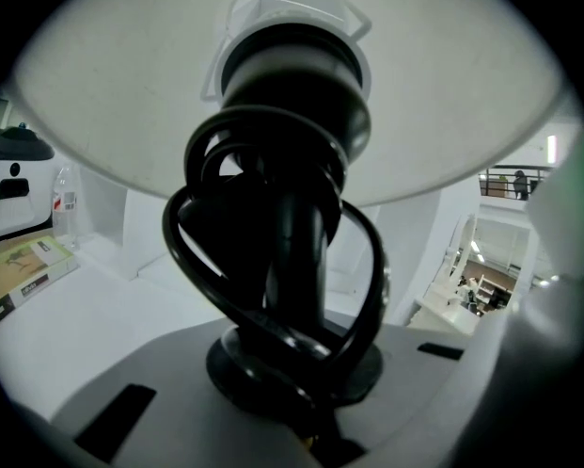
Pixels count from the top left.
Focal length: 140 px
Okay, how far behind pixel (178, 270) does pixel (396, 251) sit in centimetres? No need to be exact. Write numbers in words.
Twelve centimetres.

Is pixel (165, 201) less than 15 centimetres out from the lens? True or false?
False.

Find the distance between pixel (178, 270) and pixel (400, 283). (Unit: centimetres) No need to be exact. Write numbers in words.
Sixty-six centimetres.

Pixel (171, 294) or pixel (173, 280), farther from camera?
Pixel (173, 280).

